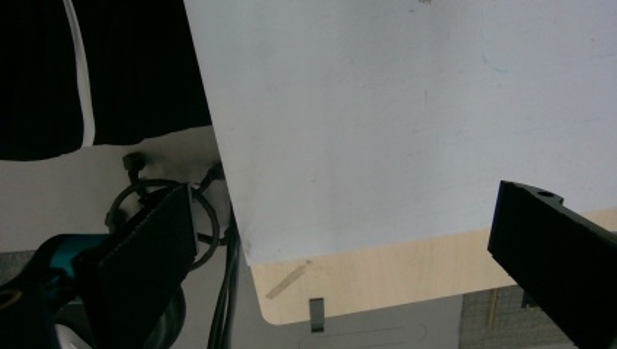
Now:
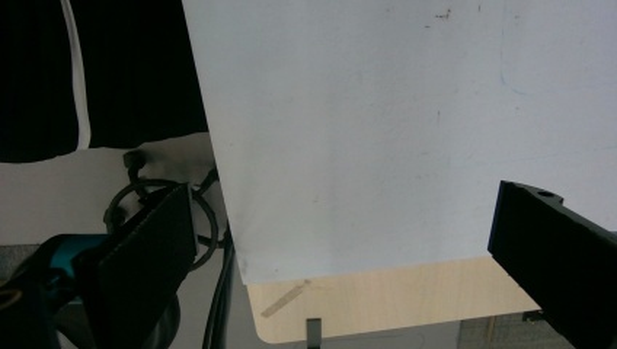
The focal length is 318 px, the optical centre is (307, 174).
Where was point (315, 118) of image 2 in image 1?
[310, 101]
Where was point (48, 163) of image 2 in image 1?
[49, 168]
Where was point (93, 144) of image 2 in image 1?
[97, 141]
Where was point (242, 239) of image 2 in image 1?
[245, 221]
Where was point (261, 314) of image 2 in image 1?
[265, 296]
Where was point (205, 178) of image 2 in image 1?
[205, 176]
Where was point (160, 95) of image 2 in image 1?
[161, 89]
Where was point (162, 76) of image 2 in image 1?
[162, 70]
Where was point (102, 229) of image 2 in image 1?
[104, 230]
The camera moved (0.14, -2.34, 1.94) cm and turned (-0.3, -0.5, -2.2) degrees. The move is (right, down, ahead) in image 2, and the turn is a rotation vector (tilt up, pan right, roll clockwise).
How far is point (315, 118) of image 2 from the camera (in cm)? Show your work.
Match in image 1: (310, 101)
Lens distortion: small
With the camera's turn undone = (310, 101) rotated by (0.3, 0.5, 2.2) degrees = (316, 99)
Parallax in y = 99 − 118 = -19 px
Pixels from centre = 99 − 174 = -75 px
Depth = (focal length × move down − pixels from centre × move ahead) ÷ parallax = (318 × (-2.34) − (-75) × 1.94) ÷ (-19) = (-744.12 − (-145.5)) ÷ (-19) = -598.62 ÷ (-19) = 31.5 cm
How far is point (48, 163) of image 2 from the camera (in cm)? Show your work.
Match in image 1: (49, 168)
Lens distortion: small
With the camera's turn undone = (49, 168) rotated by (0.3, 0.5, 2.2) degrees = (54, 157)
Parallax in x = 54 − 48 = 6 px, too small to triangulate
Depth by eye ≈ 105.2 cm
